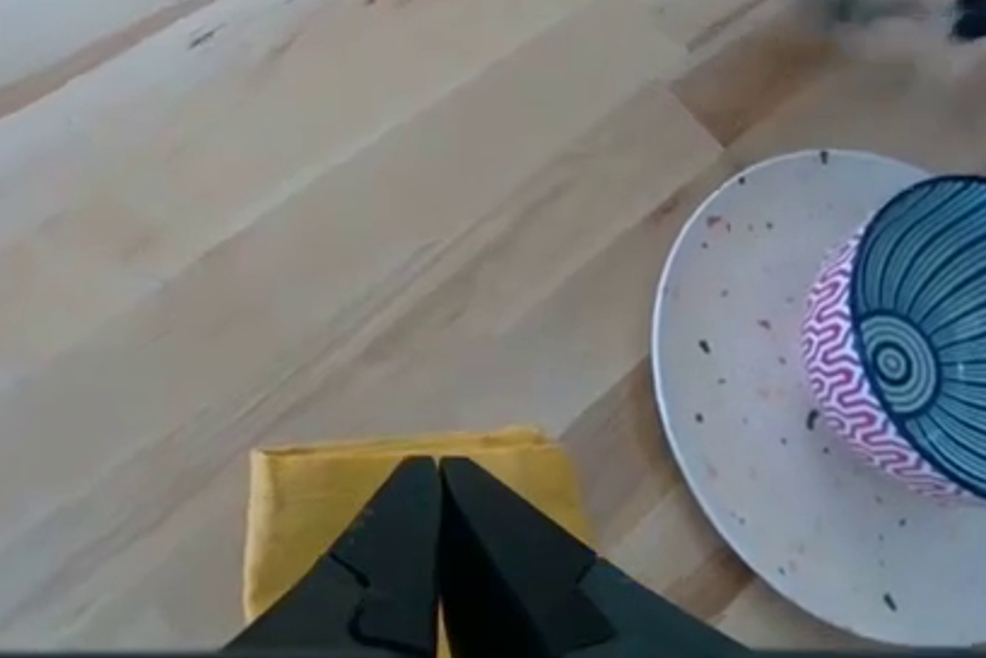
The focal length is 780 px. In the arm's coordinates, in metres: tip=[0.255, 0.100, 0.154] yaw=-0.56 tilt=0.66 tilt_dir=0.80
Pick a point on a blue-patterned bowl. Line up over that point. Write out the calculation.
Blue-patterned bowl: pixel (970, 329)
Going straight down, the gripper lands at: (335, 559)
Error right in the image ≈ 0.256 m
Error up in the image ≈ 0.089 m
Image right, in the arm's axes = (cos(yaw), sin(yaw)) = (cos(-0.56), sin(-0.56)) = (0.847, -0.531)
Image up, in the arm's axes = (-sin(yaw), cos(yaw)) = (0.531, 0.847)
Move = error right × image right + error up × image up = 0.256 × (0.847, -0.531) + 0.089 × (0.531, 0.847) = (0.264, -0.061) m
New position = tip + move = (0.255, 0.100) + (0.264, -0.061) = (0.519, 0.039) m
Distance to move = √(0.264² + (-0.061)²) = 0.271 m
Already lined up (within 0.02 m)? 0.271 ≥ 0.02, so no
